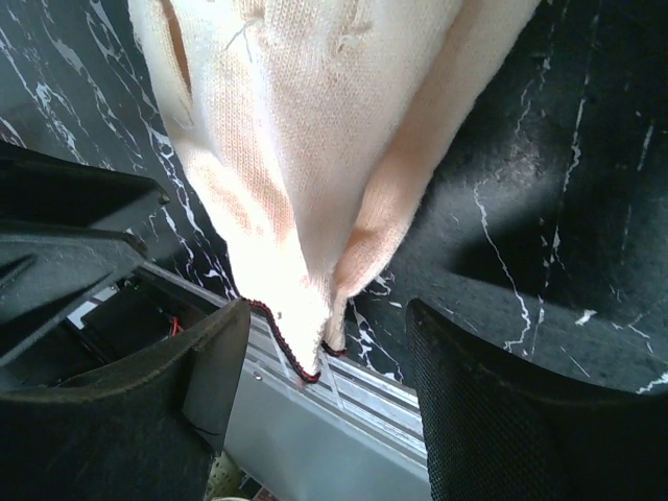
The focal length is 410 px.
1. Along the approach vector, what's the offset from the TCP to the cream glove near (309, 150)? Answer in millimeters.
I'd say 22 mm.
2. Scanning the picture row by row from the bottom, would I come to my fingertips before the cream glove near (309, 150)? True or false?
True.
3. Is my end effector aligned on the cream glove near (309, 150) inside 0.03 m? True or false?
false
